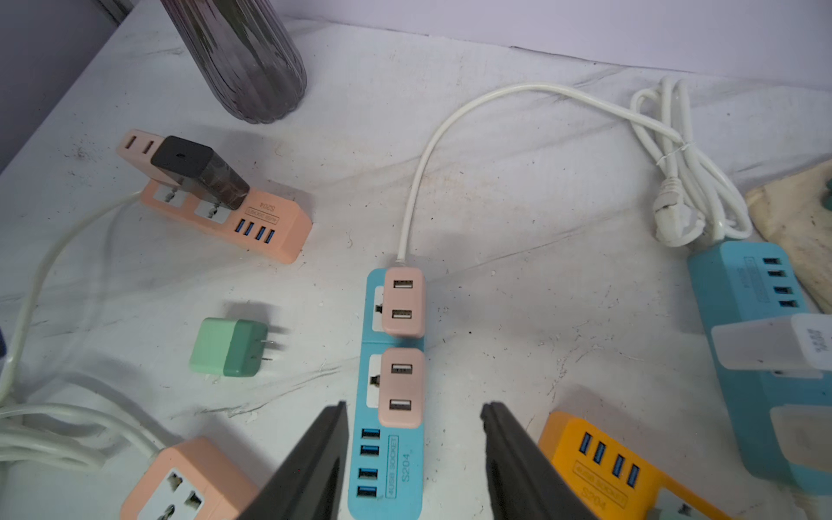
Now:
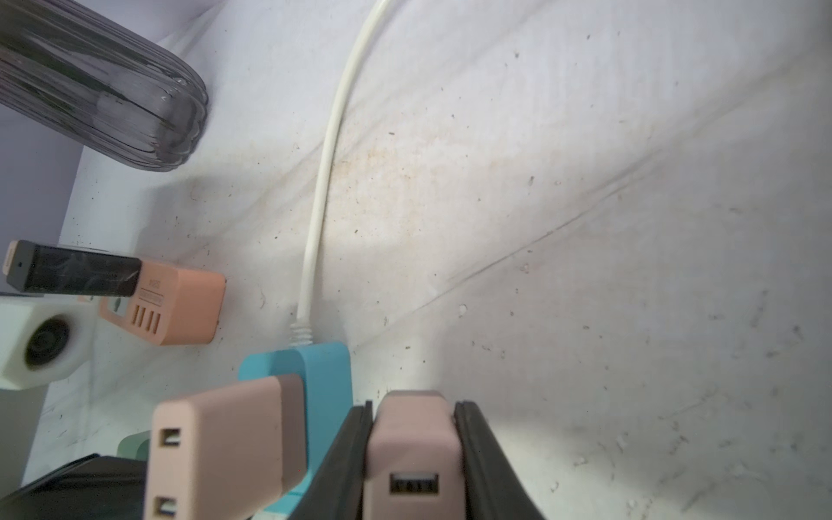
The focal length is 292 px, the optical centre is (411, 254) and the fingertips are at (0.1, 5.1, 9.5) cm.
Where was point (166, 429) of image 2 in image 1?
[398, 280]
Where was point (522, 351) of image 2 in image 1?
[521, 295]
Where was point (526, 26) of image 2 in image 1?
[539, 151]
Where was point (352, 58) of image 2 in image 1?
[444, 121]
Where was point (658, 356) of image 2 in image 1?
[575, 304]
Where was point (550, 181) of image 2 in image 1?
[541, 224]
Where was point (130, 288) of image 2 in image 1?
[237, 204]
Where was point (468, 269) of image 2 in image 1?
[498, 254]
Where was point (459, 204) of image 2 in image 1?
[497, 222]
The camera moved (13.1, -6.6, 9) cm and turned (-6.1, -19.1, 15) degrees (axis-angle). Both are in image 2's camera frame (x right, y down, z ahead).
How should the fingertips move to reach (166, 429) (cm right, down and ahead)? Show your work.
In image 1: (398, 280)
Lens distortion: small
With the camera's turn undone = (398, 280) rotated by (6.1, 19.1, -15) degrees = (500, 239)
Parallax in x = 500 − 166 = 334 px
Pixels from centre = 500 − 411 = 89 px
Depth = (focal length × move right − pixels from centre × move ahead) / parallax = (292 × 13.1 − 89 × 9) / 334 = (3825.2 − 801) / 334 = 3024.2 / 334 = 9.1 cm
Right of the camera ≈ -7.6 cm
Down from the camera ≈ 5.1 cm
Offset = (right, down, depth) − fingertips = (-7.6, 5.1, 9.1) − (0.1, 5.1, 9.5) = (-7.7, 0.0, -0.4) cm
Is that point where the fingertips would close? no
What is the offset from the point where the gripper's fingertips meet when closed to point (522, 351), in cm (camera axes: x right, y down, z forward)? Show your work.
In image 1: (521, 295)
Lens distortion: small
With the camera's turn undone = (521, 295) rotated by (6.1, 19.1, -15) degrees = (656, 218)
Parallax in x = 656 − 522 = 134 px
Pixels from centre = 656 − 411 = 245 px
Depth = (focal length × move right − pixels from centre × move ahead) / parallax = (292 × 13.1 − 245 × 9) / 134 = (3825.2 − 2205) / 134 = 1620.2 / 134 = 12.1 cm
Right of the camera ≈ 4.7 cm
Down from the camera ≈ 3.8 cm
Offset = (right, down, depth) − fingertips = (4.7, 3.8, 12.1) − (0.1, 5.1, 9.5) = (4.6, -1.3, 2.6) cm
Is that point where the fingertips would close? no
